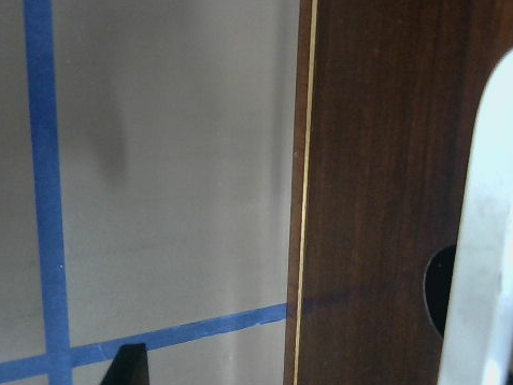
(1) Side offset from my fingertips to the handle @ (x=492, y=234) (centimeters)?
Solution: Best guess: 3.8 cm right.
